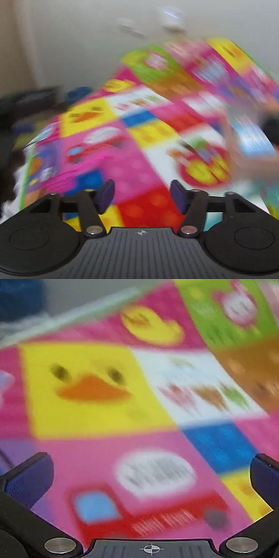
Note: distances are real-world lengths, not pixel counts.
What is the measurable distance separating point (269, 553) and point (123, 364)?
46.1 cm

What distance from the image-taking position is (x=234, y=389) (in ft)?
1.826

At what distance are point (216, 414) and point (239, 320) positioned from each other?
1.036 feet

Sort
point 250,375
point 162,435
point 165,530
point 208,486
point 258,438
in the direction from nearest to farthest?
point 165,530 < point 208,486 < point 162,435 < point 258,438 < point 250,375

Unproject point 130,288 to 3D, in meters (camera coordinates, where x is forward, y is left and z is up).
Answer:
(1.287, 0.043, 0.573)

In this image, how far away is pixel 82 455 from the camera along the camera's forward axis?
34.3 centimetres

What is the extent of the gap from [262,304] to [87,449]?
0.562 meters

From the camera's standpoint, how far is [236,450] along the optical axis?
41.5cm

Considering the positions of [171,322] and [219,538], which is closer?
[219,538]

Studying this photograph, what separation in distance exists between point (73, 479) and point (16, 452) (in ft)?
0.222

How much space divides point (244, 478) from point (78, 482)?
0.666 ft

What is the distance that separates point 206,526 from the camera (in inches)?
11.86

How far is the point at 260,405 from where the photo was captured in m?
0.539

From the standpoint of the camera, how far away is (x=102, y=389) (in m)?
0.442

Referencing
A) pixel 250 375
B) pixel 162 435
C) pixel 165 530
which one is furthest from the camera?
pixel 250 375

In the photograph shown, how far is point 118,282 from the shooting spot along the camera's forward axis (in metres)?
1.292

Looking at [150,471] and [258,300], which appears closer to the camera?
[150,471]

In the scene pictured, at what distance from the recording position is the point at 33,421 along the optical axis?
35.4 centimetres

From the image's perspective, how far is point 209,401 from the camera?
501 mm

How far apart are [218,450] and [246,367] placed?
296 millimetres

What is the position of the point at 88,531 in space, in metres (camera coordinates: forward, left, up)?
(0.269, 0.047, -0.104)

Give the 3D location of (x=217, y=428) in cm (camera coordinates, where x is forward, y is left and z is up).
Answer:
(44.6, -11.4, -1.6)

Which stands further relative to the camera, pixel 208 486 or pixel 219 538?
pixel 208 486
